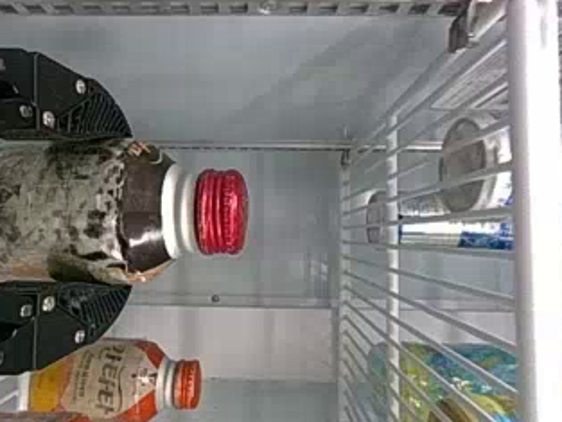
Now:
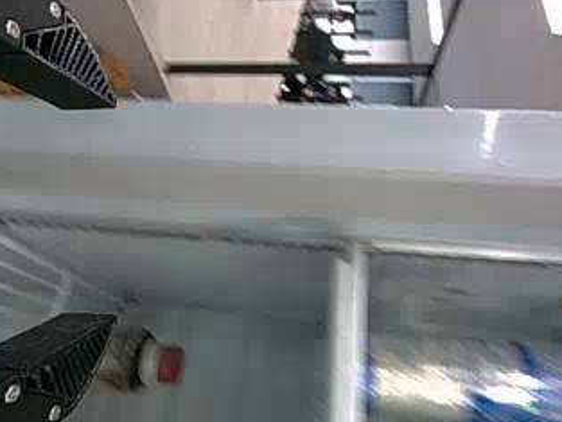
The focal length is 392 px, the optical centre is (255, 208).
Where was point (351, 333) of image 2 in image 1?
[550, 99]
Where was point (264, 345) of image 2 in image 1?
[278, 182]
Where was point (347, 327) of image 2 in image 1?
[544, 92]
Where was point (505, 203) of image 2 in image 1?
out of view
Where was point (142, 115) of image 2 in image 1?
out of view
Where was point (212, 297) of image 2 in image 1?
[223, 129]
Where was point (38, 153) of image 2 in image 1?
out of view
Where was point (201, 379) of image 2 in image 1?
hidden
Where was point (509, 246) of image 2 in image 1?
out of view
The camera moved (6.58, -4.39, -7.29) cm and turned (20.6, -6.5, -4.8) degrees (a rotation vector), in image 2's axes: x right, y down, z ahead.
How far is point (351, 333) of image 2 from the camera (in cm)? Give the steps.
Match in image 1: (550, 99)
Lens distortion: small
Without the rotation = (550, 99) rotated by (-20.6, 6.5, 4.8) degrees = (621, 268)
Parallax in x = 621 - 351 = 270 px
Pixels from centre = 621 - 255 = 366 px
Depth = (focal length * move right - pixels from centre * move ahead) / parallax = (392 * 6.58 - 366 * (-7.29)) / 270 = (2579.36 - (-2668.14)) / 270 = 5247.5 / 270 = 19.4 cm
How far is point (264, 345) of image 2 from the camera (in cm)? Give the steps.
Match in image 1: (278, 182)
Lens distortion: small
Without the rotation = (278, 182) rotated by (-20.6, 6.5, 4.8) degrees = (322, 331)
Parallax in x = 322 - 264 = 58 px
Pixels from centre = 322 - 255 = 67 px
Depth = (focal length * move right - pixels from centre * move ahead) / parallax = (392 * 6.58 - 67 * (-7.29)) / 58 = (2579.36 - (-488.43)) / 58 = 3067.79 / 58 = 52.9 cm
